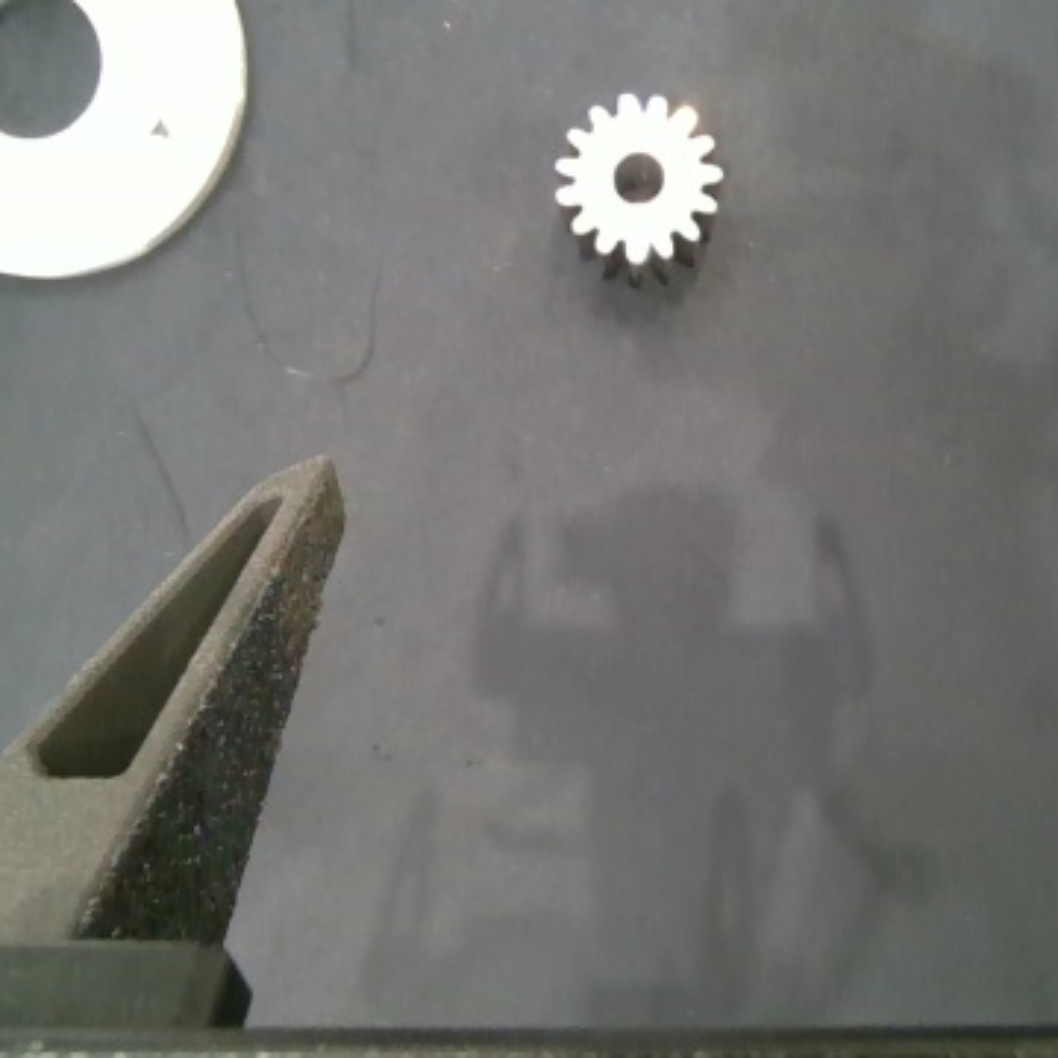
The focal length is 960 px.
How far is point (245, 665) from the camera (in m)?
0.095
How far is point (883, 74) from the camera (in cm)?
31.0
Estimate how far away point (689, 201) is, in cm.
28.4
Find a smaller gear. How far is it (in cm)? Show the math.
Pixel: (645, 177)
Edges: (605, 270), (667, 104)
Size in pixels = √((667 − 605)² + (270 − 104)²) = 177 px
Actual size ≈ 5.1 cm
Depth = focal length × actual size ÷ size in pixels = 960 × 5.1 ÷ 177 = 27.7 cm
